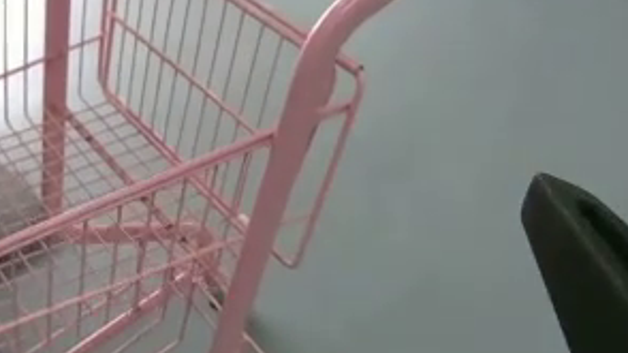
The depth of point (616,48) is 217.3 cm.
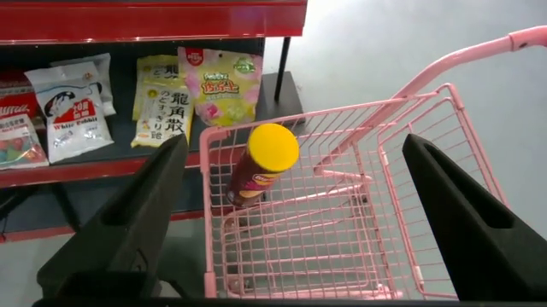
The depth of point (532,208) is 134.0 cm.
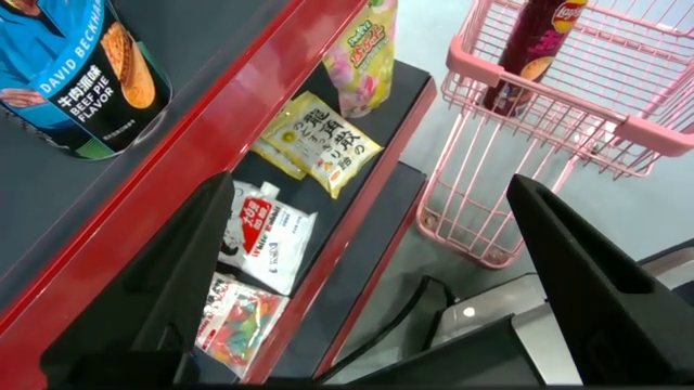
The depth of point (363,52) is 57.1 cm.
